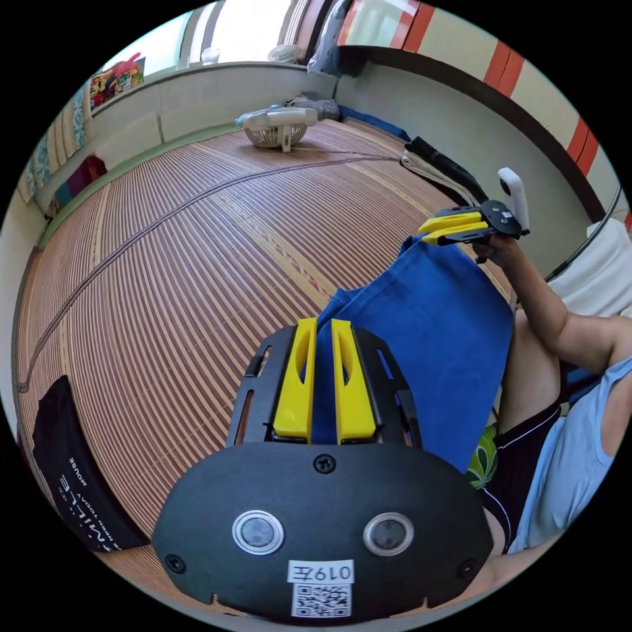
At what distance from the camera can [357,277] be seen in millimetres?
341

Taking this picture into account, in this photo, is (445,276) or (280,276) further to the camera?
(445,276)

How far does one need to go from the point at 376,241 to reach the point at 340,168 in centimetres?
42.1

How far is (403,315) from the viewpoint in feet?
1.038

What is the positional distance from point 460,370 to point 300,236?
17.00 inches

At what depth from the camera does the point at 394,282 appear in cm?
34.0

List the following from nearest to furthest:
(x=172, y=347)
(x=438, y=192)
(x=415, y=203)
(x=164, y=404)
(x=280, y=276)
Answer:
(x=164, y=404)
(x=172, y=347)
(x=280, y=276)
(x=415, y=203)
(x=438, y=192)

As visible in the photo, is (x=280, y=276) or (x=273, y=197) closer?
(x=280, y=276)

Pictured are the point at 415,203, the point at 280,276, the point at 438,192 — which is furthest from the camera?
the point at 438,192

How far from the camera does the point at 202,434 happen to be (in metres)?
0.193

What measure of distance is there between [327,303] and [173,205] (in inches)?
20.23

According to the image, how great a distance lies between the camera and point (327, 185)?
0.475m

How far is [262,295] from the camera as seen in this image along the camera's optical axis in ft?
0.936

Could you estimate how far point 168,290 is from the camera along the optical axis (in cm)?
26.0

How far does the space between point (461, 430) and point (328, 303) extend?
0.351 metres

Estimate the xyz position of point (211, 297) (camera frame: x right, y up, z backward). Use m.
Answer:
(-0.176, 0.041, -0.269)

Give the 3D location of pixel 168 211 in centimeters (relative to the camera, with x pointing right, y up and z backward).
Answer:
(-40.4, 29.5, -34.0)

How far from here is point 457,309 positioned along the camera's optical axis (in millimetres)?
364

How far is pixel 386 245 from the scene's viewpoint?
39.9cm

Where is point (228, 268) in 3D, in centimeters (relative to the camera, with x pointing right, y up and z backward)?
(-16.1, 9.4, -29.4)

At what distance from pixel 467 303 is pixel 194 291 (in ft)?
1.957

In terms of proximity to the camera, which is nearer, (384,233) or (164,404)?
(164,404)

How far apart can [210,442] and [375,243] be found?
48.6cm
